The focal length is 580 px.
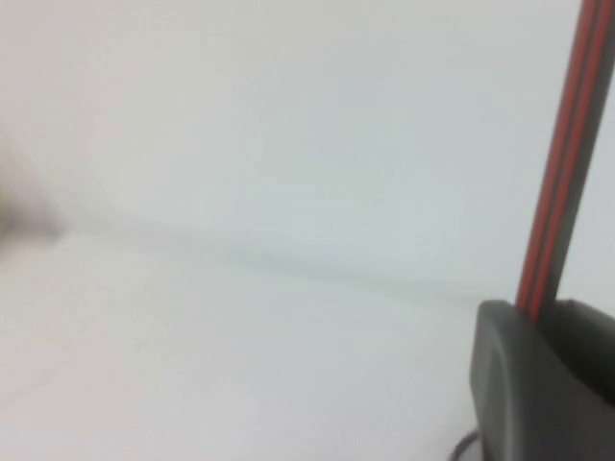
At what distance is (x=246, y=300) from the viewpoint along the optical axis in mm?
677

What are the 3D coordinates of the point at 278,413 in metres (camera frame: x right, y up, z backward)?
(-0.018, -0.149, -0.490)

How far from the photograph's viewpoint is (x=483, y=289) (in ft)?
1.985

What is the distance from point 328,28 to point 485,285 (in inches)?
11.87

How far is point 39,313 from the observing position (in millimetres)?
715

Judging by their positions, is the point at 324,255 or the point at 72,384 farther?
the point at 324,255

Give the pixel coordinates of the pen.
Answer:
(568,154)

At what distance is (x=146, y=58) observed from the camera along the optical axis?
0.661m

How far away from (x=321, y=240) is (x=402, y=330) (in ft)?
0.502

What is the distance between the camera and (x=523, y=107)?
498 mm

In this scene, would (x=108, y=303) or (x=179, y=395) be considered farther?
(x=108, y=303)

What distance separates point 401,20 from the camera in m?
0.506

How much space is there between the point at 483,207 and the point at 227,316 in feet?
0.974

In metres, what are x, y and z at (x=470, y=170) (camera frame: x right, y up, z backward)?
(0.161, 0.063, -0.550)

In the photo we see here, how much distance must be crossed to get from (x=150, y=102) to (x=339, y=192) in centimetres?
25.4

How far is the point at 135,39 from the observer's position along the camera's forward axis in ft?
2.151

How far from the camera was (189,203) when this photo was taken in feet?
2.449

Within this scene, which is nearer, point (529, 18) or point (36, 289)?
point (529, 18)
